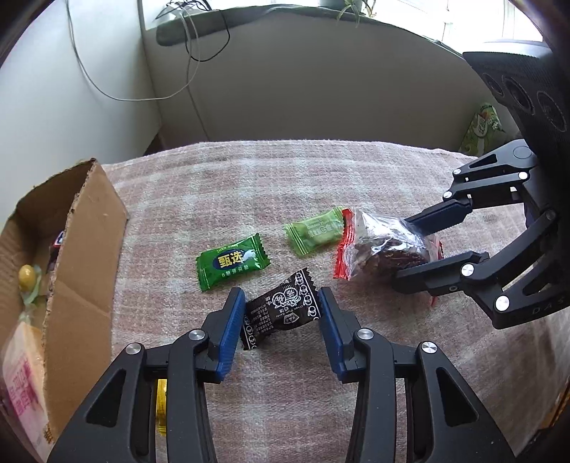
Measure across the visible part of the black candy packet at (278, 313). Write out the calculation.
Physical span ≈ 2.2 cm
Edge pixels: (268, 291), (286, 330)
Span in pixels = √((286 − 268)² + (330 − 291)²) = 43 px
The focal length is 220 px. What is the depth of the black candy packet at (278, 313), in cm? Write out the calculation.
Distance = focal length × physical span ÷ span in pixels = 220 × 2.2 ÷ 43 = 11.3 cm
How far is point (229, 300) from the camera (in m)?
0.104
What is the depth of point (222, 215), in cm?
15.8
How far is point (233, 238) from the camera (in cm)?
14.8
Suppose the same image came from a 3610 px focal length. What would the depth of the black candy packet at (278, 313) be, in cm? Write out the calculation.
Distance = focal length × physical span ÷ span in pixels = 3610 × 2.2 ÷ 43 = 184.7 cm
